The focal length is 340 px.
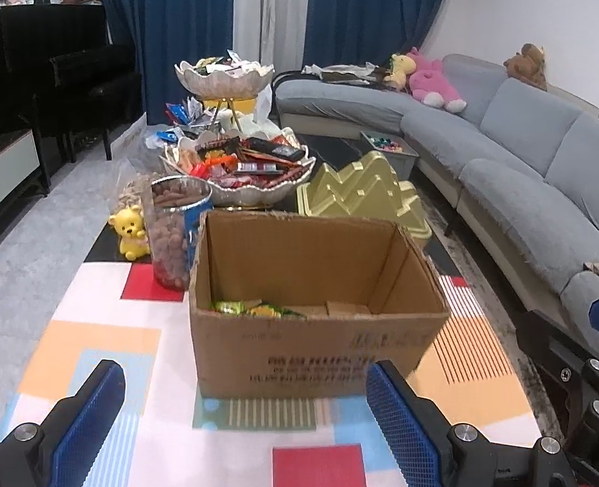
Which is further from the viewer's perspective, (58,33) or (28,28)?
(58,33)

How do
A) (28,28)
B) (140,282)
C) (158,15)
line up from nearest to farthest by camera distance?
(140,282), (28,28), (158,15)

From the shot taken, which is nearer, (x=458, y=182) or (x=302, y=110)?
(x=458, y=182)

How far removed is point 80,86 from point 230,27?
1.227 m

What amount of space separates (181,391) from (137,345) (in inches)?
3.65

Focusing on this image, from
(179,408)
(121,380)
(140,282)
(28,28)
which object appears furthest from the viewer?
(28,28)

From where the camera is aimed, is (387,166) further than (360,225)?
Yes

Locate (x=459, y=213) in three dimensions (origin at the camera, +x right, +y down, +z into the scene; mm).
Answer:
(731, -146, 1401)

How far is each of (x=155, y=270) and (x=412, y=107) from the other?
1934 mm

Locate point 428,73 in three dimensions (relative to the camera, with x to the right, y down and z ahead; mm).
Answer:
(1000, -1264, 2153)

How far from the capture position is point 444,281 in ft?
1.864

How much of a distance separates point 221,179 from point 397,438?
51.3 centimetres

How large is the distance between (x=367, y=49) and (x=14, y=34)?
2507 mm

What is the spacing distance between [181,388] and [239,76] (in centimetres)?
50.7

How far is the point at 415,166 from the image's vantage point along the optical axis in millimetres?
1950

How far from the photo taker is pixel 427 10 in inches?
86.37

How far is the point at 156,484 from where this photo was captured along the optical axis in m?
0.243

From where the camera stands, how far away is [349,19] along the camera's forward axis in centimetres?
223.8

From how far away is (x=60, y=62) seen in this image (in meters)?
1.146

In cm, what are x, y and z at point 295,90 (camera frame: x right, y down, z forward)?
(0.1, -92.6, 188.4)

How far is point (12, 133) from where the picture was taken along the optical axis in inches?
45.19

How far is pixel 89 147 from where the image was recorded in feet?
6.602

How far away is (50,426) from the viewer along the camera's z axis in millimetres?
58
